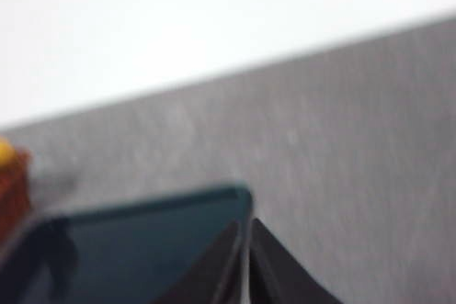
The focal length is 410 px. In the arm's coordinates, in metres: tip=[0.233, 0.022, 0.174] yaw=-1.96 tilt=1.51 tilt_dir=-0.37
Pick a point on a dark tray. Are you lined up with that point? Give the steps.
Dark tray: at (106, 264)
Where the gripper would land if lowered vertically: below the picture
Error right in the picture ≈ -0.183 m
Error up in the picture ≈ 0.198 m
Picture right, in the arm's axes = (cos(yaw), sin(yaw)) = (cos(-1.96), sin(-1.96)) = (-0.379, -0.925)
Picture up, in the arm's axes = (-sin(yaw), cos(yaw)) = (0.925, -0.379)
Move = error right × picture right + error up × picture up = -0.183 × (-0.379, -0.925) + 0.198 × (0.925, -0.379) = (0.253, 0.094) m
New position = tip + move = (0.233, 0.022) + (0.253, 0.094) = (0.486, 0.116) m
Length of the move = √(0.253² + 0.094²) = 0.270 m
Lined up (within 0.02 m)? 0.270 ≥ 0.02, so no
